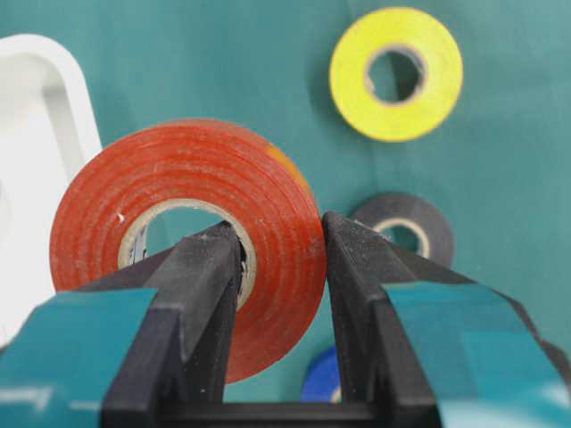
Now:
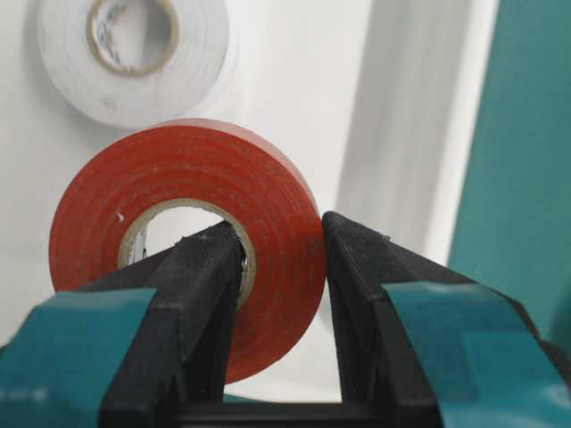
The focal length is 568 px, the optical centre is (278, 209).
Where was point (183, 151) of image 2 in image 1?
moved
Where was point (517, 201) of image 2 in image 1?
hidden
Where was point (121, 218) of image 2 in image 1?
moved
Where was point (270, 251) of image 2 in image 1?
moved
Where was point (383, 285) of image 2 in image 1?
on the gripper
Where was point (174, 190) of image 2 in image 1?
moved
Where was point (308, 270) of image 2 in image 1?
moved
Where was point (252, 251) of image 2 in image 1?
moved
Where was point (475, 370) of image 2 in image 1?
on the gripper
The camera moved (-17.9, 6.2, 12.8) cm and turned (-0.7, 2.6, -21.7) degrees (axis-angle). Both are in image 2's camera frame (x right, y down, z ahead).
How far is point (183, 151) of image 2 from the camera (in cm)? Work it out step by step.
In image 1: it moved, so can't triangulate
Depth by eye ~ 12.8 cm
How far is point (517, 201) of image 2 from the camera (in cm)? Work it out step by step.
In image 1: hidden, so can't triangulate
Depth by eye ~ 24.0 cm
